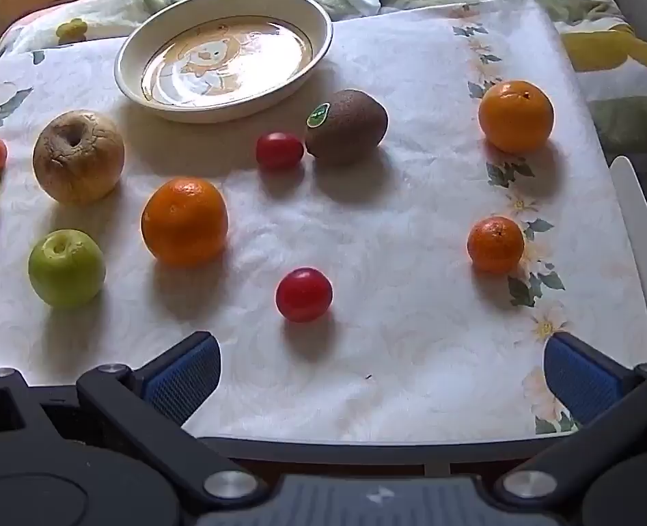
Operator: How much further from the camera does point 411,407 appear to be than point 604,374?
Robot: about 17.0 centimeters
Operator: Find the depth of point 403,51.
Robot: about 43.3 centimeters
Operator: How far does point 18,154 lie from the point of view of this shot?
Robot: about 39.6 centimeters
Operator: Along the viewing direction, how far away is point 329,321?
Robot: about 29.7 centimeters
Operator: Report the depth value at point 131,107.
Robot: about 41.5 centimeters
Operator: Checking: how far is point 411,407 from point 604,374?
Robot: about 17.9 centimeters
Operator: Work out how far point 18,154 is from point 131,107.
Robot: about 11.7 centimeters
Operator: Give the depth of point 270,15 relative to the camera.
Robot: about 46.2 centimeters
